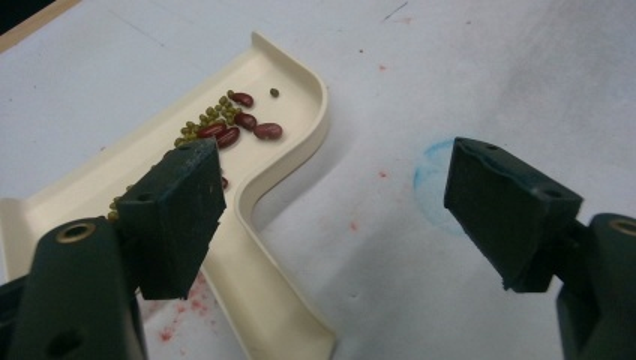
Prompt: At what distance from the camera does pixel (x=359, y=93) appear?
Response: 18.4 cm

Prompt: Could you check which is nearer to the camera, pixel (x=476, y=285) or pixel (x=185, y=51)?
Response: Pixel (x=476, y=285)

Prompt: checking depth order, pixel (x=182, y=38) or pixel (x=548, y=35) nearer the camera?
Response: Pixel (x=548, y=35)

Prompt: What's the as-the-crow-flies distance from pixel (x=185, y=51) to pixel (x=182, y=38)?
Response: 1.9 cm

